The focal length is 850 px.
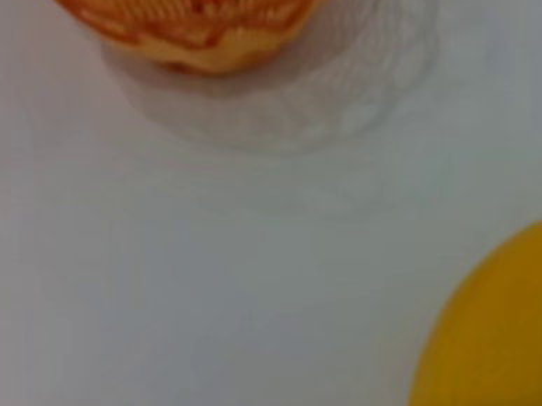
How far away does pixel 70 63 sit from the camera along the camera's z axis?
299 mm

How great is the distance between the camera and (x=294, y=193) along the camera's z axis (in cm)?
26.0

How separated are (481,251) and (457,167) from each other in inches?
1.21

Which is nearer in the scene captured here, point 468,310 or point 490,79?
point 468,310

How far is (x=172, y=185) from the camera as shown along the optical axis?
0.265 metres

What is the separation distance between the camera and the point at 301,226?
25.3 centimetres

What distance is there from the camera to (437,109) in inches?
10.82

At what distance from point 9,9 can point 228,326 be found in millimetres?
159

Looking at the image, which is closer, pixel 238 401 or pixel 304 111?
pixel 238 401

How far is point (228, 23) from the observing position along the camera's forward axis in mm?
249

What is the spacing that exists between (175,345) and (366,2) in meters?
0.146

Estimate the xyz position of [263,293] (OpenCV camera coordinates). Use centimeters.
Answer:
(-0.2, 2.6, 24.1)

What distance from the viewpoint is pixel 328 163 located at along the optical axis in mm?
265

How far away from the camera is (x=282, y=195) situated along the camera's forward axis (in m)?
0.260

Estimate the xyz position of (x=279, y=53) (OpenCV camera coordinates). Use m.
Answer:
(0.003, -0.052, 0.294)

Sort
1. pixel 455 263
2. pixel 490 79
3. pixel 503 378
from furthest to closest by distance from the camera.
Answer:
pixel 490 79 → pixel 455 263 → pixel 503 378

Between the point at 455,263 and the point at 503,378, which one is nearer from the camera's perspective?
the point at 503,378

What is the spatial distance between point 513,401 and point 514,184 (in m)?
0.078

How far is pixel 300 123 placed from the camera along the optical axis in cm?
27.5

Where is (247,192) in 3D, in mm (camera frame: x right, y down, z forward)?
(-7, -3, 261)

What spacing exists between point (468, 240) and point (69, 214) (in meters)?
0.120

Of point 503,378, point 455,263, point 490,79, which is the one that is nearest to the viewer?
point 503,378

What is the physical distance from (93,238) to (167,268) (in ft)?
0.084
